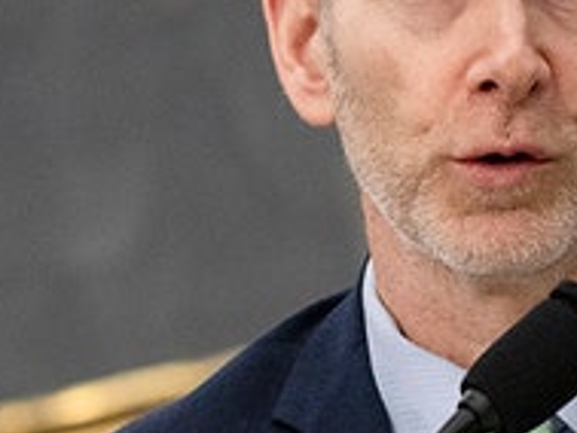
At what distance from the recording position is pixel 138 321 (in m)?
9.21

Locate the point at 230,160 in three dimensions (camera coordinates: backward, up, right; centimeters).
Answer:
(-919, 8, -9)

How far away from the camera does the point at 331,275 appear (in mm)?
9120

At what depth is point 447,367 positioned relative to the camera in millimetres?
5503

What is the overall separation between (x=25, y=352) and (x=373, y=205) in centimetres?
384

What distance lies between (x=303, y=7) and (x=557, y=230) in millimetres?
602

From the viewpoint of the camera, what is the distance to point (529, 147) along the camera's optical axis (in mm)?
5168

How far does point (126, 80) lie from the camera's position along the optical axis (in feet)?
30.5

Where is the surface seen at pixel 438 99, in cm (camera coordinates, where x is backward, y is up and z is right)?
(-522, 10, 13)

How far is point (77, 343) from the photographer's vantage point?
926cm

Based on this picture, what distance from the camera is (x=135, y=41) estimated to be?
9.30 meters

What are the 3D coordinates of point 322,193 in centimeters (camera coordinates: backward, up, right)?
(-914, 3, 5)

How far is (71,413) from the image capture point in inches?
363

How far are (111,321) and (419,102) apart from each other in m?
3.99

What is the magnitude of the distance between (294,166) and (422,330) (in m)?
3.62

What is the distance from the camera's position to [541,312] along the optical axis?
442 centimetres

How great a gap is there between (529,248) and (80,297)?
4078mm

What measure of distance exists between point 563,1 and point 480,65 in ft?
0.58
